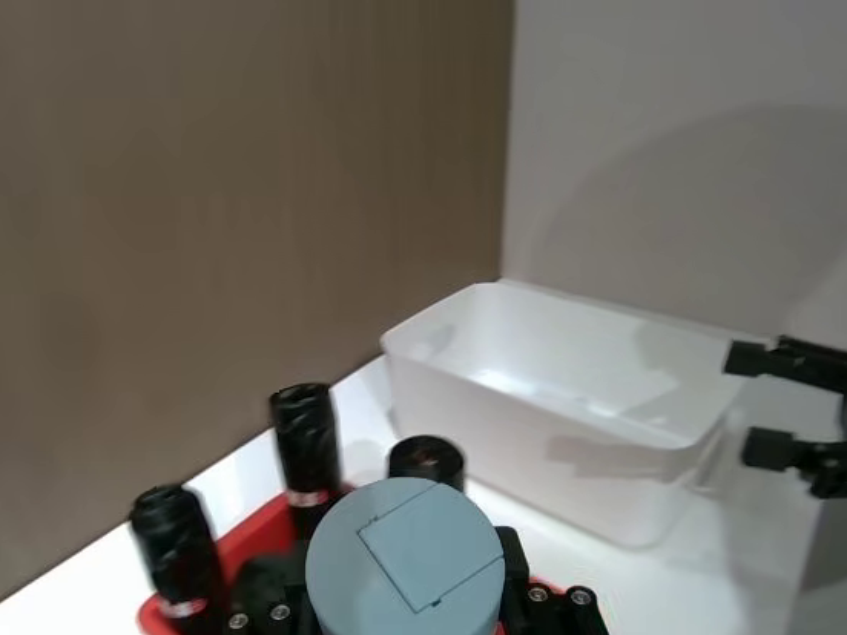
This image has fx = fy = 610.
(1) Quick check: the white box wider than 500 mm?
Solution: nope
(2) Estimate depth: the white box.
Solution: 666 mm
